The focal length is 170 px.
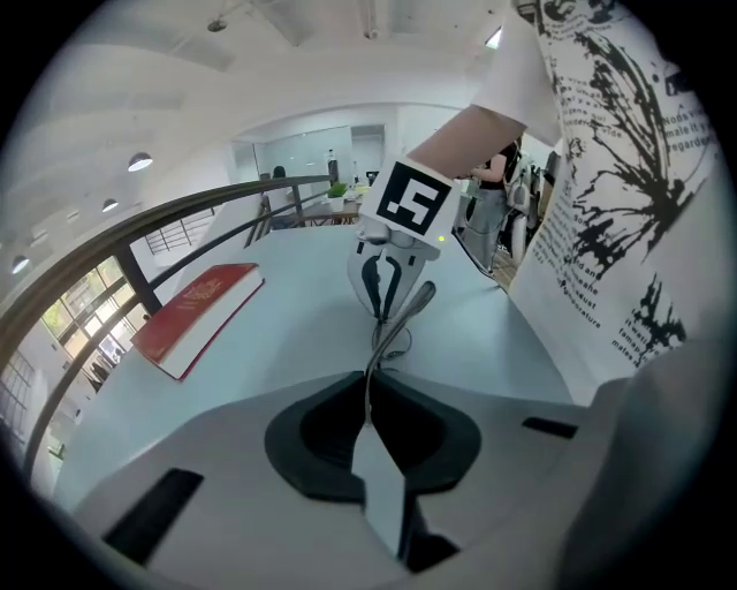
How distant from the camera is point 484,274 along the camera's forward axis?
1.161ft

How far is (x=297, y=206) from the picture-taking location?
1.502 meters

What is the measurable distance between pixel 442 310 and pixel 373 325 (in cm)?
11.8

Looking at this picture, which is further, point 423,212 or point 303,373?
point 303,373

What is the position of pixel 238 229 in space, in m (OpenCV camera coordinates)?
(-0.740, -0.347, 0.840)

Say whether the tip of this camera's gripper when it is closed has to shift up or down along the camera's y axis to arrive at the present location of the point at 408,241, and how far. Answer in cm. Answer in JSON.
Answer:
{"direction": "up", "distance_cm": 10.6}

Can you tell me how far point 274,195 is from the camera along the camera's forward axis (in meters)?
3.495

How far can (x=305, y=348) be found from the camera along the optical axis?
22.9 centimetres

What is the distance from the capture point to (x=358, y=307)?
29.7 centimetres

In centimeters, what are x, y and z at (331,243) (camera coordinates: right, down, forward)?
(-12.3, -15.7, 57.3)

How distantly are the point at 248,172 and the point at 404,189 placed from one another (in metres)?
5.753

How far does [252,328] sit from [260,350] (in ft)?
0.192

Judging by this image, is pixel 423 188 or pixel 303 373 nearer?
pixel 423 188

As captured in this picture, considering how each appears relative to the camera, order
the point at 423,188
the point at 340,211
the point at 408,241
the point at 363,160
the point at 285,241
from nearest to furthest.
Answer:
the point at 423,188 < the point at 408,241 < the point at 285,241 < the point at 340,211 < the point at 363,160

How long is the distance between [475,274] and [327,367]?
14.05 inches

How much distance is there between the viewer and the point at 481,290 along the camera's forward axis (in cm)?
30.8

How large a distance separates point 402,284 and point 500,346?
0.166m

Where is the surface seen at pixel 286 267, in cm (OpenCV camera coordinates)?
(-22.0, -6.0, 44.5)

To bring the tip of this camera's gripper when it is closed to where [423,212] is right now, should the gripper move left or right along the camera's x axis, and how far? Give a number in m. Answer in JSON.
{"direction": "right", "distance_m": 0.042}

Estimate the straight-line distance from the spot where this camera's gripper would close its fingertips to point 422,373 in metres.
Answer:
0.104

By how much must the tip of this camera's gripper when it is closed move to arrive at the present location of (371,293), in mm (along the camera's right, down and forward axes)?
(-2, -49, 130)

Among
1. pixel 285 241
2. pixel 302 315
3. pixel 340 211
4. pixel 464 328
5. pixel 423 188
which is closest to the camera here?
pixel 423 188

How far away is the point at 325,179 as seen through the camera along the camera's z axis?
2.243m

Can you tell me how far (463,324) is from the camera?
244mm

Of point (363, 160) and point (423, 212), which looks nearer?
point (423, 212)

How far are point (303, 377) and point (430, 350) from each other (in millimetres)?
163

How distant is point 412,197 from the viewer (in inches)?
5.49
